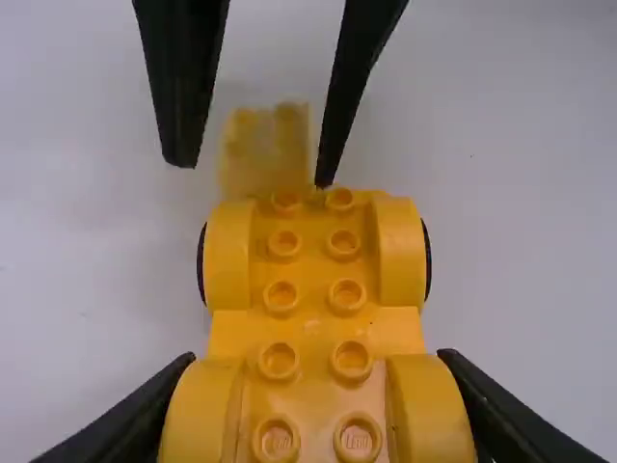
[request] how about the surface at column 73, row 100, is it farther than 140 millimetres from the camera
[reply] yes
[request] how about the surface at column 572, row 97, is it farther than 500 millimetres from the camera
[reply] no
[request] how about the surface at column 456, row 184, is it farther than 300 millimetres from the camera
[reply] no
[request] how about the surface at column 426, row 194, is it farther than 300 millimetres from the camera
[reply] no
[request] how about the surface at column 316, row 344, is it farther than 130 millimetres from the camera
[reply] no
